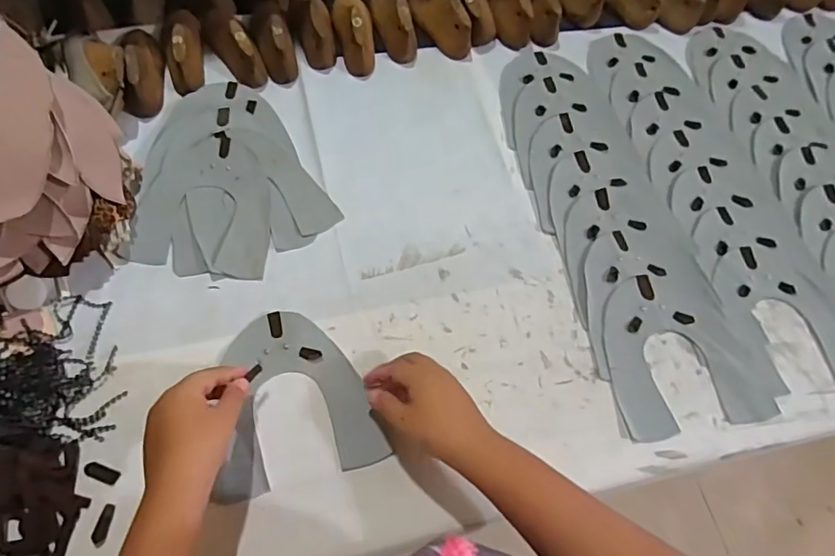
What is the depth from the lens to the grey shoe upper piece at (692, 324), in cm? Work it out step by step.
Edge pixels: (635, 277), (667, 438)
Real size across the line of sight ~ 16.8 cm
Size in pixels = sqrt((667 - 635)**2 + (438 - 277)**2) = 164 px
Focal length ~ 540 px
Distance = focal length * real size / size in pixels = 540 * 16.8 / 164 = 55.3 cm
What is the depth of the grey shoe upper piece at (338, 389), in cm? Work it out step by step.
Edge pixels: (268, 314), (268, 492)
Real size across the line of sight ~ 16.9 cm
Size in pixels = 492 - 314 = 178 px
Distance = focal length * real size / size in pixels = 540 * 16.9 / 178 = 51.3 cm
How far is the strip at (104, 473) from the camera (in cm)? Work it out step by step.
Edge pixels: (84, 466), (117, 479)
Real size across the line of sight ~ 3.2 cm
Size in pixels = sqrt((117 - 84)**2 + (479 - 466)**2) = 35 px
Distance = focal length * real size / size in pixels = 540 * 3.2 / 35 = 49.4 cm
